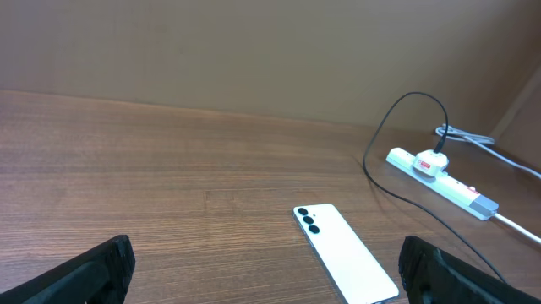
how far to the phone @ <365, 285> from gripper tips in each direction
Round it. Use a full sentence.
Using the gripper's own axes, the move from the fingertips to the phone @ <365, 285> is 0.10 m right, 0.19 m down and 0.13 m forward.

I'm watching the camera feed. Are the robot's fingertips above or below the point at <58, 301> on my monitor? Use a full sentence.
In the frame, the robot's fingertips are above the point at <58, 301>.

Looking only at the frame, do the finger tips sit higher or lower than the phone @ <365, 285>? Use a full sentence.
In the frame, the finger tips appear higher than the phone @ <365, 285>.

